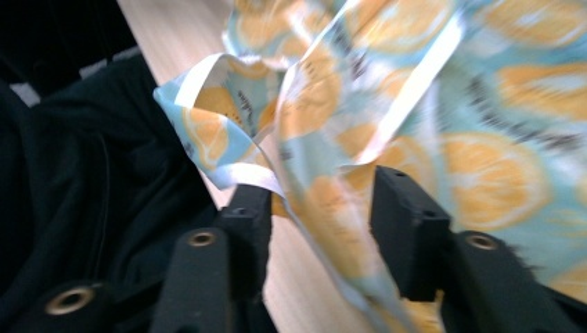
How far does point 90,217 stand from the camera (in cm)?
24.3

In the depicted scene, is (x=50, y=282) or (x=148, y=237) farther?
(x=148, y=237)

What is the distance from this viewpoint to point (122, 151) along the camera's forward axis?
1.006 ft

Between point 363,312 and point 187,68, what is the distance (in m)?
0.248

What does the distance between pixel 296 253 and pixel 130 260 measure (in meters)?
0.150

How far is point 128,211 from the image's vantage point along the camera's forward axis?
0.269 meters

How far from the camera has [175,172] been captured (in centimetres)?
29.9

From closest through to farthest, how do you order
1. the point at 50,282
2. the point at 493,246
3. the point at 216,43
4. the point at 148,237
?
the point at 493,246
the point at 50,282
the point at 148,237
the point at 216,43

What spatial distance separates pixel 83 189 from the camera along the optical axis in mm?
249

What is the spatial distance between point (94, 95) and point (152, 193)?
15.8 cm

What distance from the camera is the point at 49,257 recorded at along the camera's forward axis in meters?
0.203

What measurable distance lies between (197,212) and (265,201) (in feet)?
0.715

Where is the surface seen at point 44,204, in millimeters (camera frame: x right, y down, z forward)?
(-184, 28, 222)

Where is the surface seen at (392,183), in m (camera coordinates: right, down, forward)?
(0.028, 0.005, 0.086)

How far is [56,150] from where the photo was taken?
10.13 inches

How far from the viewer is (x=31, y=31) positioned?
395 millimetres

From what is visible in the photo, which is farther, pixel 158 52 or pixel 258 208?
pixel 158 52
